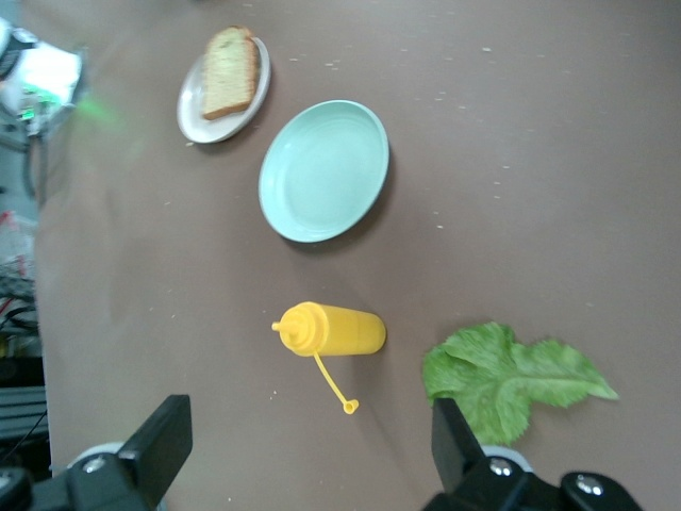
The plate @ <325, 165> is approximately 0.200 m in width.
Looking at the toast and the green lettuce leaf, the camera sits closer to the green lettuce leaf.
